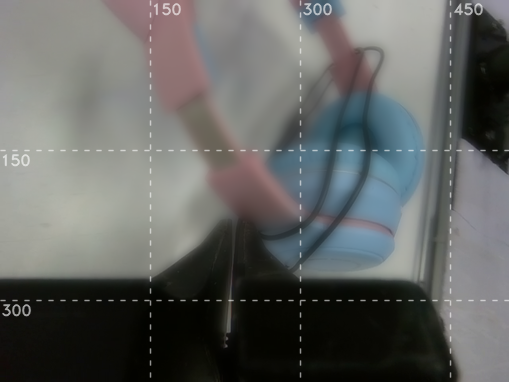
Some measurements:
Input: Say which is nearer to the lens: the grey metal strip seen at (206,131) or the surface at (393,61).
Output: the grey metal strip seen at (206,131)
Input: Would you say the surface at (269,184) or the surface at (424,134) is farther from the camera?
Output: the surface at (424,134)
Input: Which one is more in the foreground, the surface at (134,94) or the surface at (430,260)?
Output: the surface at (134,94)
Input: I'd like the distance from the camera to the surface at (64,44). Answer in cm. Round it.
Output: about 19cm
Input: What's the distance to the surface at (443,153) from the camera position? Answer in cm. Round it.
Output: about 34cm
